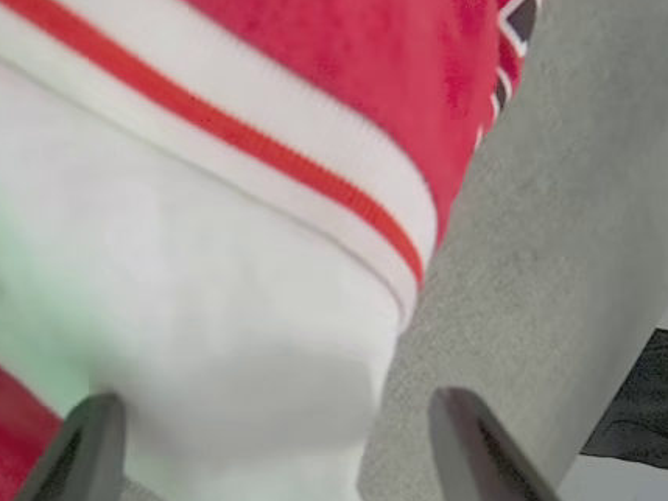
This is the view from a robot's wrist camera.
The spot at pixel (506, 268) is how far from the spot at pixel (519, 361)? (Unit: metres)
roughly 0.040 m
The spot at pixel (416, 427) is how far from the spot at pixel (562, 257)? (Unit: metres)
roughly 0.089 m
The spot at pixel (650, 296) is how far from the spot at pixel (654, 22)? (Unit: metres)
roughly 0.119 m
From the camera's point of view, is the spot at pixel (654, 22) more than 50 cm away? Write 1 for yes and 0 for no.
0
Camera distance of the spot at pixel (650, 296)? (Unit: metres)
Maybe 0.354 m.
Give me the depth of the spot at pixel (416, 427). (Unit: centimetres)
Around 24.0 cm.
